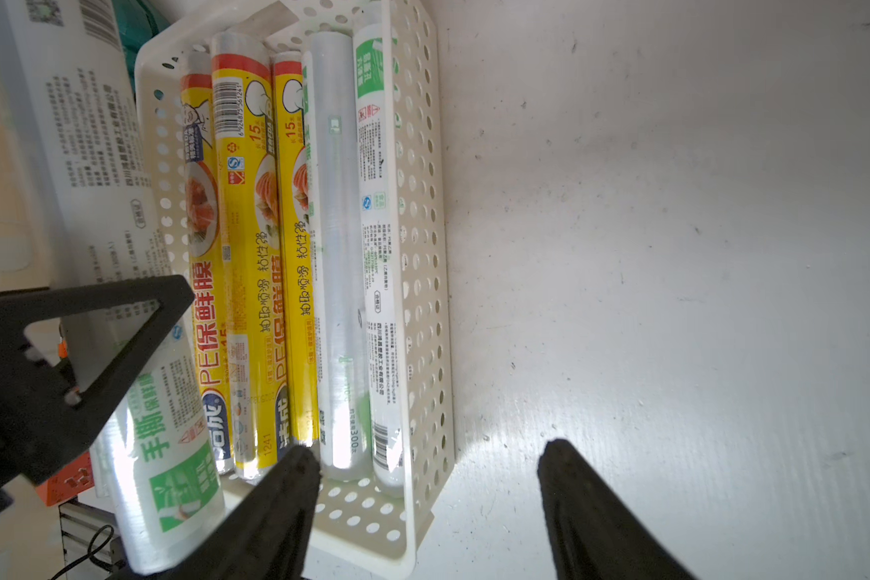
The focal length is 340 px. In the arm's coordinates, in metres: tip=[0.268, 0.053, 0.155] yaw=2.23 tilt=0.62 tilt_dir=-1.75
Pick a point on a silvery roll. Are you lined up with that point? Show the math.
Silvery roll: at (163, 436)
Going straight down, the gripper lands at: (514, 352)
Error right in the picture ≈ -0.150 m
Error up in the picture ≈ -0.028 m
Picture right, in the arm's axes = (cos(yaw), sin(yaw)) = (cos(2.23), sin(2.23)) = (-0.612, 0.790)
Picture up, in the arm's axes = (-sin(yaw), cos(yaw)) = (-0.790, -0.612)
Move = error right × picture right + error up × picture up = -0.150 × (-0.612, 0.790) + (-0.028) × (-0.790, -0.612) = (0.114, -0.101) m
Goal = tip + move = (0.268, 0.053) + (0.114, -0.101) = (0.382, -0.048) m
Distance to move = √(0.114² + (-0.101)²) = 0.152 m
Lined up (within 0.02 m)? 0.152 ≥ 0.02, so no
